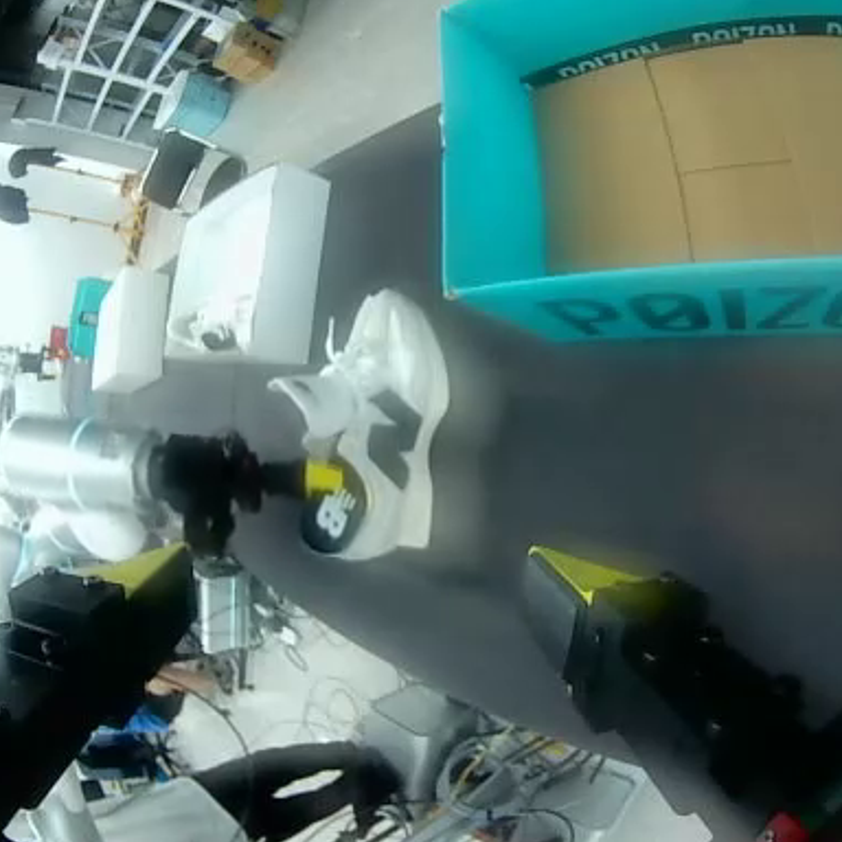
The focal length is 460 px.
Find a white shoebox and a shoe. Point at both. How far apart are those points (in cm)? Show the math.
White shoebox: pixel (275, 266), depth ~ 61.6 cm
Shoe: pixel (371, 408), depth ~ 44.9 cm
Difference across the image ~ 22.7 cm
Depth difference = 61.6 - 44.9 = 16.7 cm
Straight-line distance = sqrt(difference across the image**2 + depth difference**2) = sqrt(22.7**2 + 16.7**2) = 28.2 cm
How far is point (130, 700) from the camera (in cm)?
7.4
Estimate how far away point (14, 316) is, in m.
3.357
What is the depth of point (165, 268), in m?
1.256
